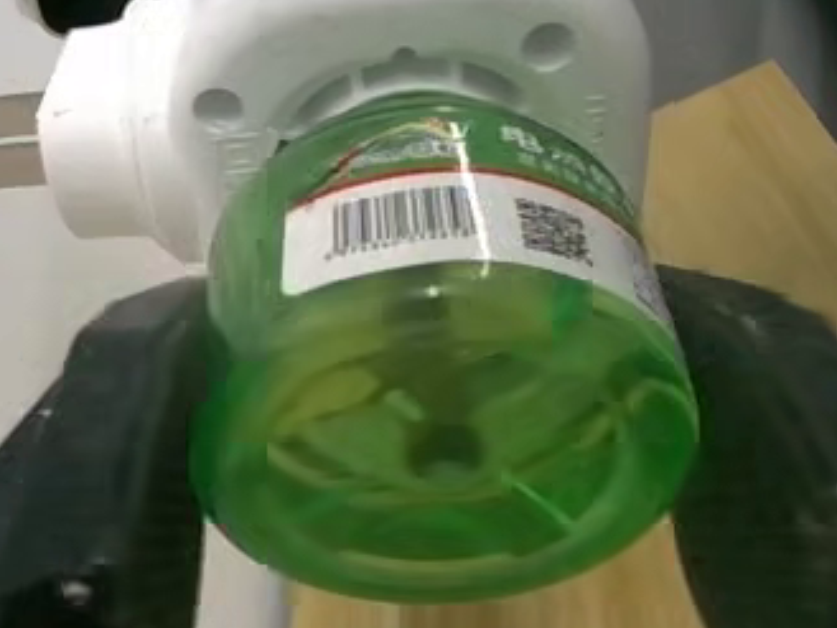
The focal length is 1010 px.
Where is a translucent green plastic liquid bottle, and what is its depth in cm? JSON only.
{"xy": [454, 415], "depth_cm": 7.7}
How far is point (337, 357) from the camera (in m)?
0.073
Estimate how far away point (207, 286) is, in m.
0.090
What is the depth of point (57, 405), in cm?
7.3
